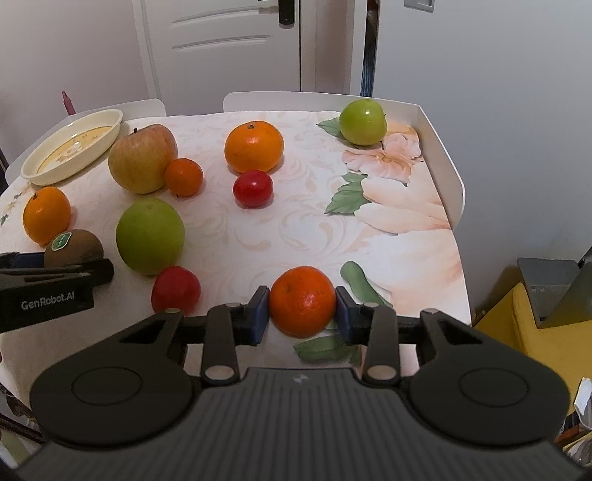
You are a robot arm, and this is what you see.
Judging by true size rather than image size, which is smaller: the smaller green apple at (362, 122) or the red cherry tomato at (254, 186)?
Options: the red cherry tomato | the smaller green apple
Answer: the red cherry tomato
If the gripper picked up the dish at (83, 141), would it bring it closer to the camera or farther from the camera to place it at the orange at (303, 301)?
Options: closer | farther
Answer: closer
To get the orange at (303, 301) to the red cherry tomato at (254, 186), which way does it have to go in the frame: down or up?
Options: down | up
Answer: up
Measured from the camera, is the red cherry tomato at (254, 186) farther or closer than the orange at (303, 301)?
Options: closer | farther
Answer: farther
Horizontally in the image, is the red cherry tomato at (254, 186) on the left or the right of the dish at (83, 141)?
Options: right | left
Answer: right
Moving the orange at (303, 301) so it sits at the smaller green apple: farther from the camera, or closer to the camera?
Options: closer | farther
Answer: farther
